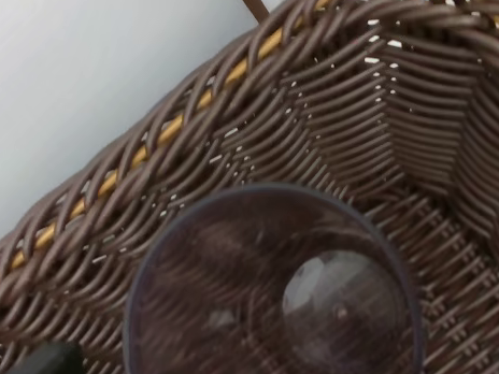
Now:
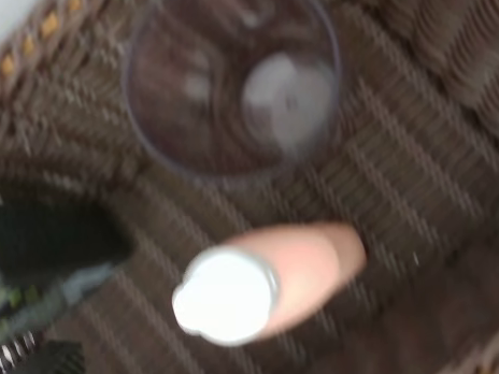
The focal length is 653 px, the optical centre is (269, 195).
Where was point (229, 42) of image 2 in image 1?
[268, 238]
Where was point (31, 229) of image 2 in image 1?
out of view
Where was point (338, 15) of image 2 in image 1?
[398, 206]
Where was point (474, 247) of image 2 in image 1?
out of view
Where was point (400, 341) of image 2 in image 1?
out of view
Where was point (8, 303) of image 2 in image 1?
out of view
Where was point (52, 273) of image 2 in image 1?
out of view
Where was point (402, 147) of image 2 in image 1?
[482, 373]
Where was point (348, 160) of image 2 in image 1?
out of view
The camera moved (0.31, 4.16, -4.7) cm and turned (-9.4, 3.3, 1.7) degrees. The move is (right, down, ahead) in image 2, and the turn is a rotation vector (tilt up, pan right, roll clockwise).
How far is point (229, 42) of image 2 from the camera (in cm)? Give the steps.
Match in image 1: (268, 238)
Lens distortion: small
With the camera's turn undone = (268, 238) rotated by (9.4, -3.3, -1.7) degrees = (230, 131)
Disparity in y = 131 - 42 = 89 px
Pixels from centre = 131 - 195 = -64 px
Depth = (focal length × move down - pixels from centre × move ahead) / disparity = (653 × 4.16 - (-64) × (-4.7)) / 89 = (2716.48 - 300.8) / 89 = 2415.68 / 89 = 27.1 cm
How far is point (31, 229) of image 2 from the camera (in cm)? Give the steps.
Match in image 1: out of view, so can't triangulate
Depth by eye ≈ 24.5 cm
